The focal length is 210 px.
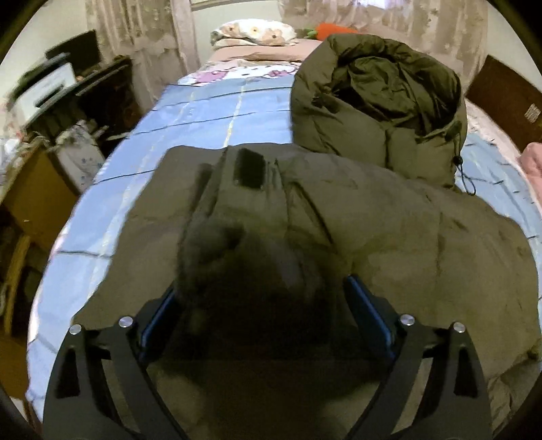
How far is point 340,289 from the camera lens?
0.11 metres

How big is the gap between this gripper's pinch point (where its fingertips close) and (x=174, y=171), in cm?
14.4

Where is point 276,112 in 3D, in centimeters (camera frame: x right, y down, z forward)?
(1.9, -22.6, 39.5)

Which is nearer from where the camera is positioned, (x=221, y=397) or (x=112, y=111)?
(x=221, y=397)

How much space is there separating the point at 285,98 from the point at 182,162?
0.36 m

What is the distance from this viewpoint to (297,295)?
0.324 feet

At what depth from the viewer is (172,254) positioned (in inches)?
5.13

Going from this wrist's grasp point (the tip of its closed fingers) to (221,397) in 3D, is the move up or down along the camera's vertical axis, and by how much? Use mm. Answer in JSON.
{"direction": "down", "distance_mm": 47}

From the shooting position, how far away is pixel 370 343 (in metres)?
0.07

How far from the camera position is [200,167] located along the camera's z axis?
0.19 meters

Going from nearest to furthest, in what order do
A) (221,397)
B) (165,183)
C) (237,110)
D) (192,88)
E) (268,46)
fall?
(221,397) → (165,183) → (237,110) → (192,88) → (268,46)

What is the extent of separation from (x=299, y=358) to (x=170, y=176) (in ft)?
0.62

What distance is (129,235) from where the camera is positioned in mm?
153

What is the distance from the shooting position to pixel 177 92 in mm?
545

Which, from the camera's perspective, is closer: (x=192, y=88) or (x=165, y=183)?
(x=165, y=183)

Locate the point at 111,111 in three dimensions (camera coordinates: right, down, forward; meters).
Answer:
(-1.139, -0.799, 1.046)

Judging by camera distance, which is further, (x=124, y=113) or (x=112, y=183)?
(x=124, y=113)

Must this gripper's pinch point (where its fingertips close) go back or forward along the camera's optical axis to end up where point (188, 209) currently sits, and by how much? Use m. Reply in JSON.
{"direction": "forward", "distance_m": 0.026}

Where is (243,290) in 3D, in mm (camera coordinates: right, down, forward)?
(-12, 34, 98)

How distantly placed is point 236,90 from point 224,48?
22.60 inches

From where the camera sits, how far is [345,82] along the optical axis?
0.28 meters

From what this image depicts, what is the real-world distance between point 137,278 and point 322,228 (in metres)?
0.13

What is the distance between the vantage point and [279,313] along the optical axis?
0.10 meters

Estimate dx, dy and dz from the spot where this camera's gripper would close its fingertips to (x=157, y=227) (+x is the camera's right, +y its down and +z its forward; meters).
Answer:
(-0.089, -0.031, 0.020)

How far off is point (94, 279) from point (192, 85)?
676 millimetres

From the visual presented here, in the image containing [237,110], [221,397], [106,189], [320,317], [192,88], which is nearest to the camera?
[221,397]

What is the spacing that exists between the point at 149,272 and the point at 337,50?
1.290ft
